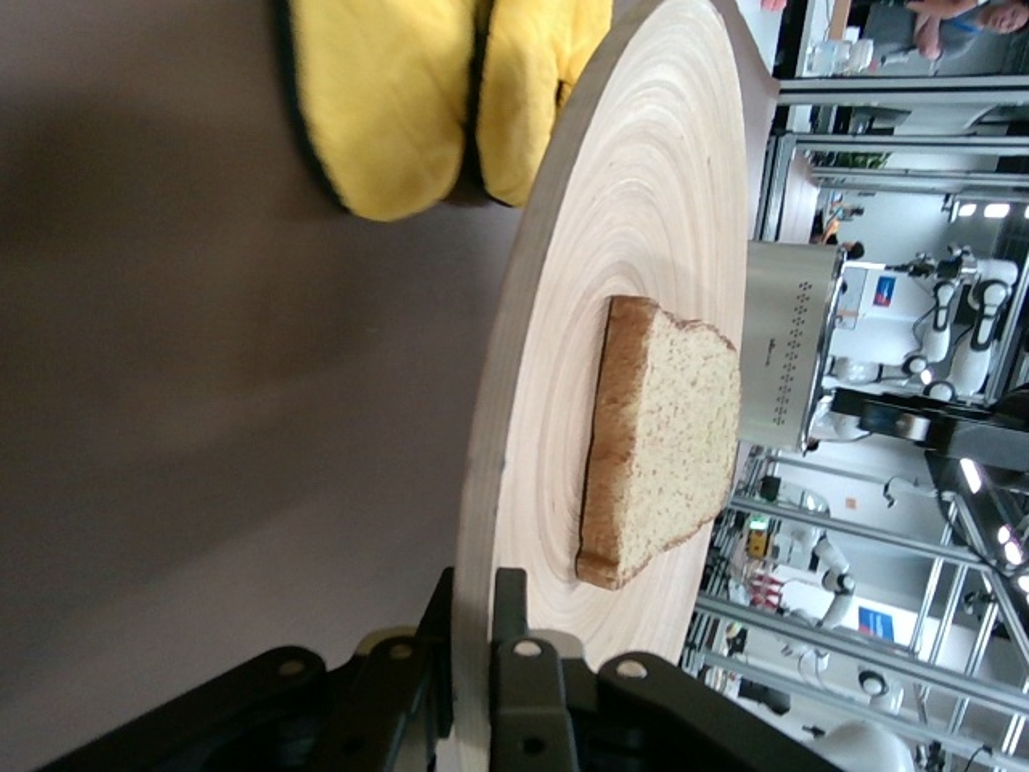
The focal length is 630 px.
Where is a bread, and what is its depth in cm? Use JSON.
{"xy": [663, 443], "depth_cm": 26.8}
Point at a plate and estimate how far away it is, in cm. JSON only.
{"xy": [643, 242], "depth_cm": 25.8}
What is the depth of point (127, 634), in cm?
18.1
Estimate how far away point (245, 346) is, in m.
0.201
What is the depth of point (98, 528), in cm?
16.7
